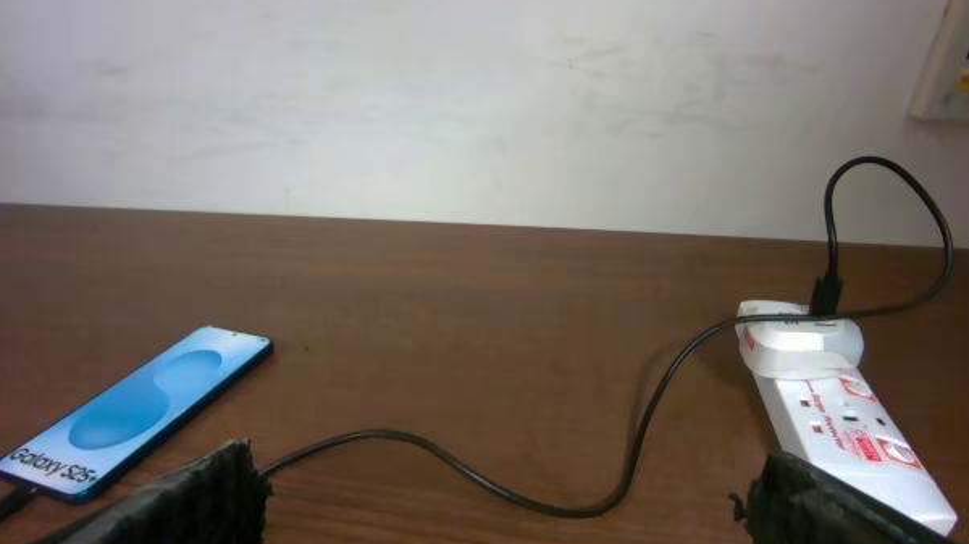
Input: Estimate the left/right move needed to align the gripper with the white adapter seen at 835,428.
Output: 18.8 cm to the right
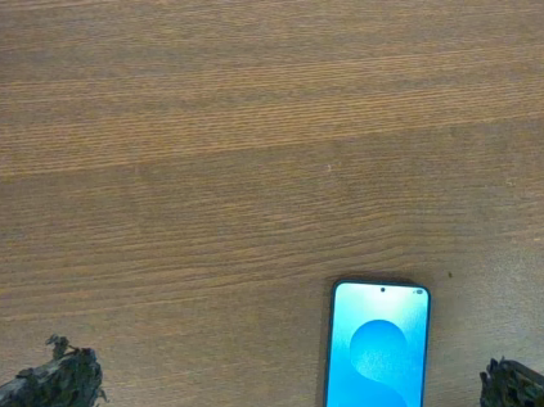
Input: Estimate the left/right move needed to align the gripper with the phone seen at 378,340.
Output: 6.0 cm to the right
